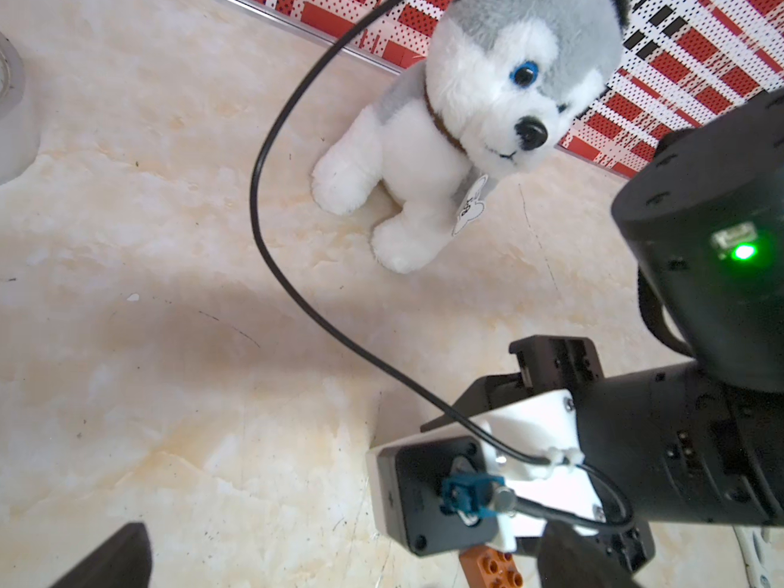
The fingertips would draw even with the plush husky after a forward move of 21.6 cm.
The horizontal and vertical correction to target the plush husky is 8.3 cm to the right and 8.4 cm up.
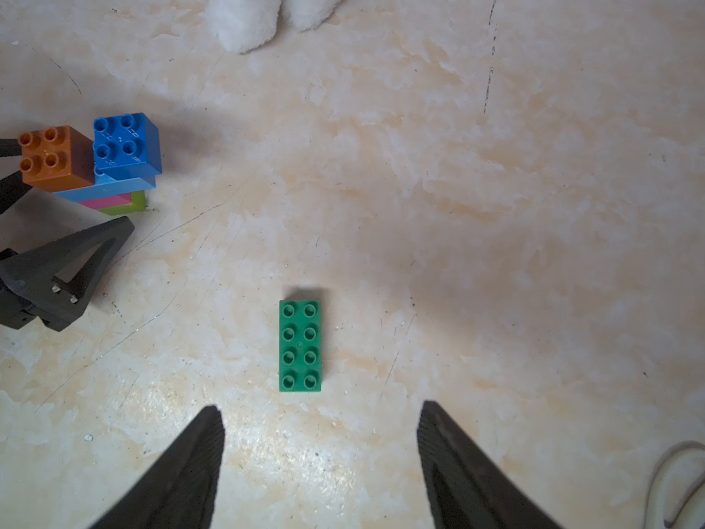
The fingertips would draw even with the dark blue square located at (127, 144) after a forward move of 13.4 cm.
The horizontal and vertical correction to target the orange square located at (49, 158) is 17.0 cm to the left and 5.8 cm up.
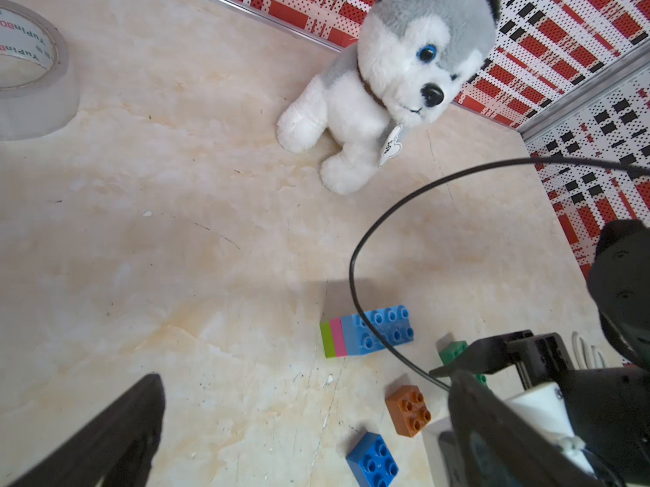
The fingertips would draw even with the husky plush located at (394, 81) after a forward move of 22.2 cm.
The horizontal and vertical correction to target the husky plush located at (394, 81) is 7.8 cm to the right and 7.4 cm up.
